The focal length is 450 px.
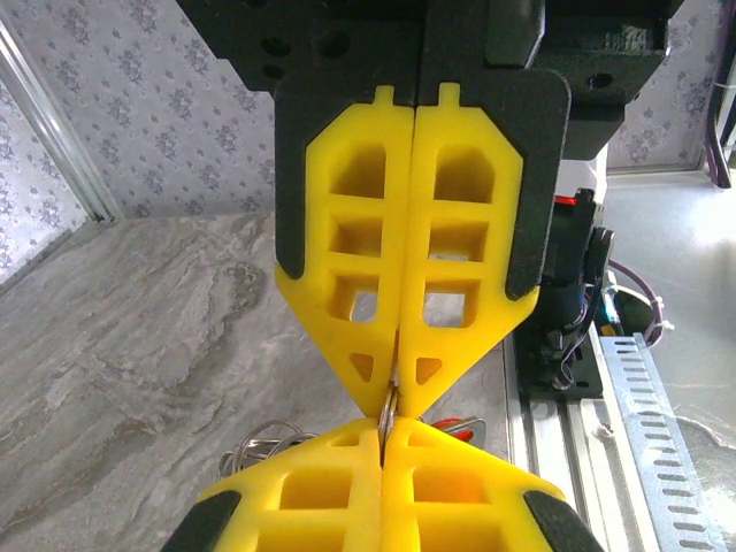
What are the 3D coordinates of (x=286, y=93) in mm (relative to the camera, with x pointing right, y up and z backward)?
(-16, 34, -83)

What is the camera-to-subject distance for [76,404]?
1.536 ft

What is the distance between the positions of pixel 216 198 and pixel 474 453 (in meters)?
0.83

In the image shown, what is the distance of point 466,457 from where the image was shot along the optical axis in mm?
73

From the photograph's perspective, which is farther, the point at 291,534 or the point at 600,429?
the point at 600,429

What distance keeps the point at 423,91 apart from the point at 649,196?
63.8 centimetres

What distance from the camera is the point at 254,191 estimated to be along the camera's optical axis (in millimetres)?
807

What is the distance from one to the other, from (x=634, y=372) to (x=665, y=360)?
0.106 ft

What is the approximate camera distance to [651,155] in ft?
2.13

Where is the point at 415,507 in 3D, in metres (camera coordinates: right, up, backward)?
(0.006, -0.031, -0.060)

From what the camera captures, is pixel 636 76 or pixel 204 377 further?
pixel 204 377

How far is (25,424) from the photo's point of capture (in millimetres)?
456

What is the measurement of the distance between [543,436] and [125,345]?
46.3cm

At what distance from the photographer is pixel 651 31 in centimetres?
9.5

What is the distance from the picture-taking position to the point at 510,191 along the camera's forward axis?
8.0cm

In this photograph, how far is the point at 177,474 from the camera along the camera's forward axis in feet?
1.27

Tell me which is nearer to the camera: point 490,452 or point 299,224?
point 299,224

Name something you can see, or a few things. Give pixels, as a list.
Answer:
- key (457,427)
- keyring (390,405)
